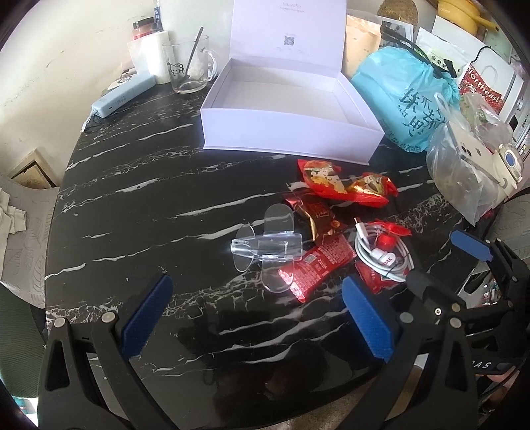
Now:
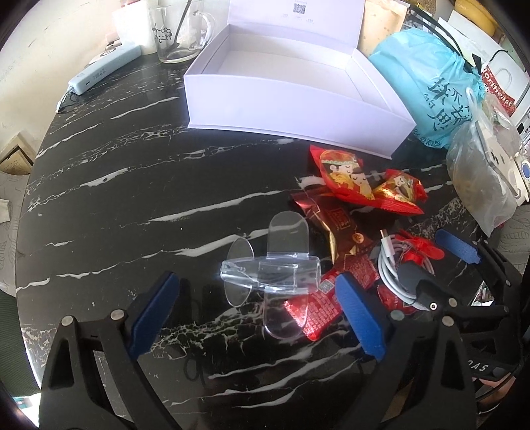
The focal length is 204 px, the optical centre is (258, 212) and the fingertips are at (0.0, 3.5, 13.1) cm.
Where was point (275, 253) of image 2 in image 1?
[269, 232]
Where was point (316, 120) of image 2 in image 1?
[302, 139]
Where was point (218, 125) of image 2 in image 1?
[227, 146]
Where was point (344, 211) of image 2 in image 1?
[323, 205]
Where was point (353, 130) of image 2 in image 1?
[333, 144]
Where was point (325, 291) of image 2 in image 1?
[309, 261]
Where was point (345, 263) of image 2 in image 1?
[324, 240]
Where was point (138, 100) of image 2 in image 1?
[159, 125]
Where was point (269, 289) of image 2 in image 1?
[265, 257]
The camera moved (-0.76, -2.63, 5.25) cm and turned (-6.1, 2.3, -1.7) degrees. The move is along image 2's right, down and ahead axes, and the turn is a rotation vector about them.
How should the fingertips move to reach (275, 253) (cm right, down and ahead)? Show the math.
Same point in image 1: (269, 232)
Lens distortion: small
Without the rotation = (269, 232) rotated by (6.1, -2.3, 1.7) degrees = (260, 210)
Parallax in y = 210 − 253 = -43 px
Pixels from centre = 210 − 212 = -2 px
Depth = (focal length × move down − pixels from centre × move ahead) / parallax = (204 × (-2.63) − (-2) × 5.25) / (-43) = (-536.52 − (-10.5)) / (-43) = -526.02 / (-43) = 12.2 cm
Right of the camera = (x − centre x) × depth / focal length = (275 − 258) × 12.2 / 204 = 1.0 cm
Down from the camera = (y − centre y) × depth / focal length = (253 − 212) × 12.2 / 204 = 2.5 cm
From the fingertips = (right, down, depth) − fingertips = (1.0, 2.5, 12.2) − (0.0, 3.5, 13.1) = (1.0, -1.0, -0.9) cm
If I closed now, would that point be between the fingertips? maybe
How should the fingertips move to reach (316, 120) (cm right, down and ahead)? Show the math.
Same point in image 1: (302, 139)
Lens distortion: too large to triangulate
Depth ≈ 16.5 cm
Right of the camera ≈ 5.3 cm
Down from the camera ≈ -8.3 cm
From the fingertips = (right, down, depth) − fingertips = (5.3, -8.3, 16.5) − (0.0, 3.5, 13.1) = (5.3, -11.8, 3.4) cm
If I closed now, would that point be between the fingertips? no
